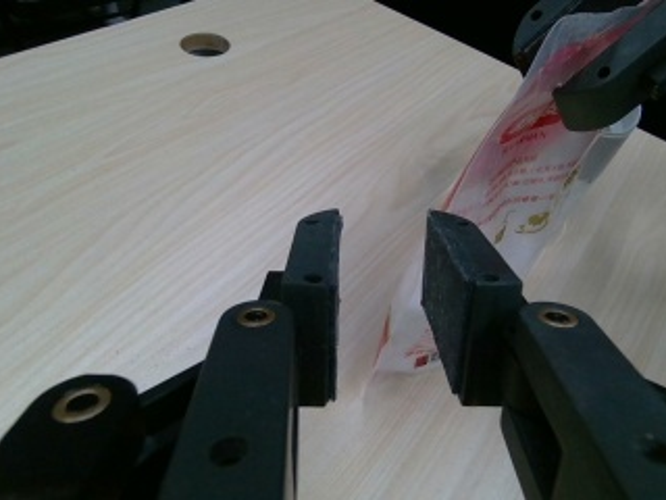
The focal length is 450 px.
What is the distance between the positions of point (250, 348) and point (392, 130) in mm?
372

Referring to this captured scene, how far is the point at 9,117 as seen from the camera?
1.180 ft

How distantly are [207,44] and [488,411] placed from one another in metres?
0.44

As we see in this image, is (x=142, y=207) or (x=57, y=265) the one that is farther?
(x=142, y=207)

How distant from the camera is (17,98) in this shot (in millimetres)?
375

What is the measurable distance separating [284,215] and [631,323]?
10.07 inches

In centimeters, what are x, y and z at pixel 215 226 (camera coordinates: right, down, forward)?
(-8.1, -1.6, 31.6)

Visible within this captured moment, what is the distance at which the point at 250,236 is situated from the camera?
313mm

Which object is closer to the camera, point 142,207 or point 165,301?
point 165,301

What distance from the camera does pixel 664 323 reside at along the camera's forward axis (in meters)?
0.31

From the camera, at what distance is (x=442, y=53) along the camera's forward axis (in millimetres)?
520

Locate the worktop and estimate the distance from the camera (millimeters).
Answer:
(121, 188), 328 millimeters

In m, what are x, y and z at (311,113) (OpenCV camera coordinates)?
(-0.019, -0.124, 0.413)

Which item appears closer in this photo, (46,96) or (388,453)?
(388,453)

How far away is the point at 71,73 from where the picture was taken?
40.6cm

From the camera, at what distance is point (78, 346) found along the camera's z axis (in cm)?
25.0

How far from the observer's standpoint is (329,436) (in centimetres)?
23.5

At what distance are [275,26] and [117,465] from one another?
534mm
